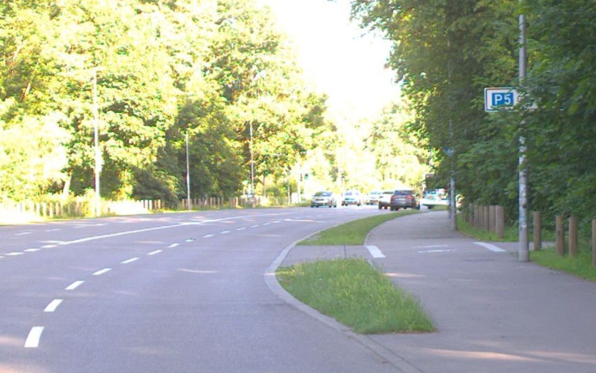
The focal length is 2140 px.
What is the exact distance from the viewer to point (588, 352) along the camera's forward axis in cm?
1833

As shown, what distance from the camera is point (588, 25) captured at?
122 ft

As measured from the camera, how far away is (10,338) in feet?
67.5

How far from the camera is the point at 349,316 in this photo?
24.2 meters

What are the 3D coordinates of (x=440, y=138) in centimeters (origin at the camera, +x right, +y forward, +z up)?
(515, 7778, 173)

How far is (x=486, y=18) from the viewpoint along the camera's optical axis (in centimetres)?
6080

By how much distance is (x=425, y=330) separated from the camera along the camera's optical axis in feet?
70.3

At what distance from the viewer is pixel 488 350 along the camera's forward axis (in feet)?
61.1

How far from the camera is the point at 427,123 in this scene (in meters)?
74.6

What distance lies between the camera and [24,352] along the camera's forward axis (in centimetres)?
1897
